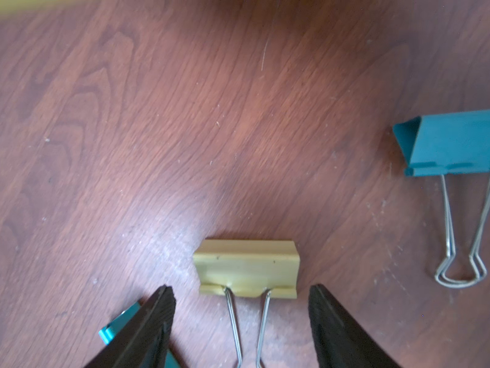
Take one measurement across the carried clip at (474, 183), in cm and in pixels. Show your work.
Real size ≈ 7.9 cm
Endpoints: (468, 112), (484, 277)
Size in pixels = sqrt((484 - 468)^2 + (277 - 112)^2) = 166 px
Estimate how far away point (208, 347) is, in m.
0.117
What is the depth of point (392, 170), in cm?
10.7
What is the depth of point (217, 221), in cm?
11.5
